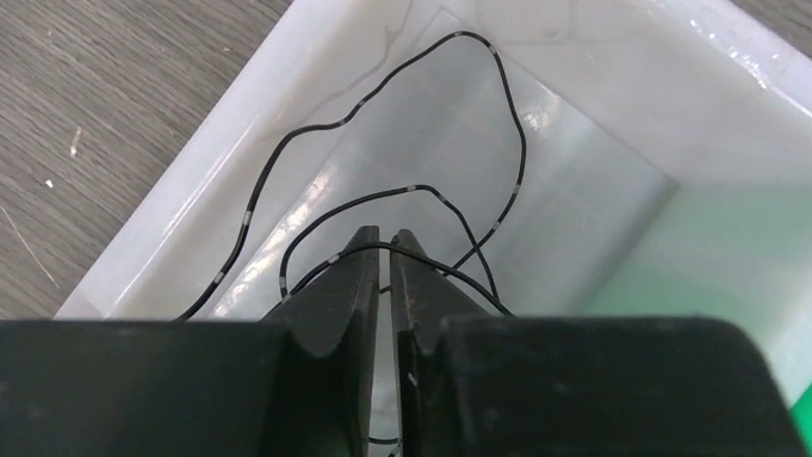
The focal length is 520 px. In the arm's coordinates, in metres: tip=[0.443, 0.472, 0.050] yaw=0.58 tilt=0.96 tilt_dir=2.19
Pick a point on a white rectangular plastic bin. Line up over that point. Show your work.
White rectangular plastic bin: pixel (712, 199)
Where the gripper would land: (386, 236)
Offset right in the picture ≈ 0.096 m
Offset up in the picture ≈ 0.011 m
Picture right, in the arm's axes = (cos(yaw), sin(yaw)) = (cos(0.58), sin(0.58)) = (0.836, 0.548)
Picture up, in the arm's axes = (-sin(yaw), cos(yaw)) = (-0.548, 0.836)
Move = offset right × picture right + offset up × picture up = 0.096 × (0.836, 0.548) + 0.011 × (-0.548, 0.836) = (0.074, 0.062) m
Target = tip + move = (0.443, 0.472) + (0.074, 0.062) = (0.517, 0.534) m
Distance to move = √(0.074² + 0.062²) = 0.097 m
Lined up before the move (within 0.02 m)? 0.097 ≥ 0.02, so no
